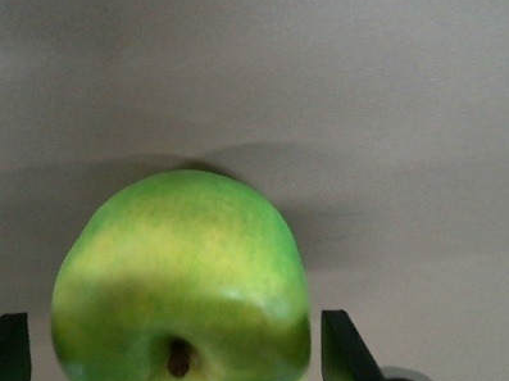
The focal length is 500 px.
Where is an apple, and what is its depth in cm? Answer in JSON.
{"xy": [181, 317], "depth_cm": 12.4}
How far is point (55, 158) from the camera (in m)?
0.176
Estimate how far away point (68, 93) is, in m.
0.168
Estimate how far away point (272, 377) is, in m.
0.130
